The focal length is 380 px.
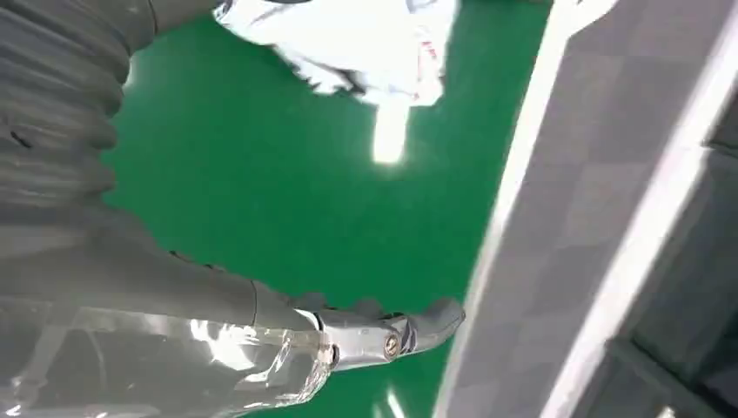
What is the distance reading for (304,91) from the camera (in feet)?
1.587

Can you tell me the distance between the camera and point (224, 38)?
16.94 inches
